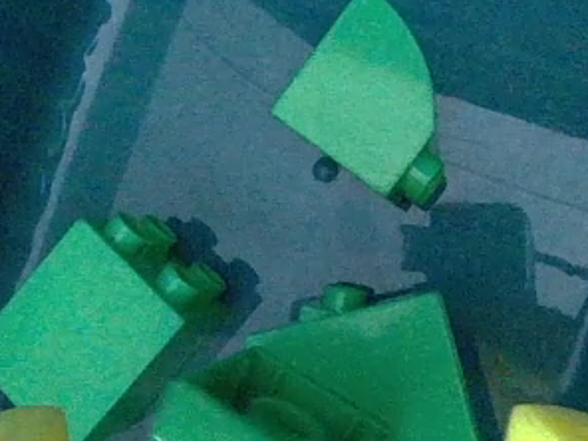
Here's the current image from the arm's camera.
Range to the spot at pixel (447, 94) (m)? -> Close to 0.176 meters.
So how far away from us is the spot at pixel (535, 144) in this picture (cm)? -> Roughly 17.2 centimeters from the viewpoint.
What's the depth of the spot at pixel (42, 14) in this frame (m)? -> 0.182 meters or so.
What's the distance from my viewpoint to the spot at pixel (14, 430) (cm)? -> Around 8.3 centimeters.
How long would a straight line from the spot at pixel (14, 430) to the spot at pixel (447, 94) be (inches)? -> I get 4.9 inches.
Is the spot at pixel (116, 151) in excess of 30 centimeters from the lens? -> no
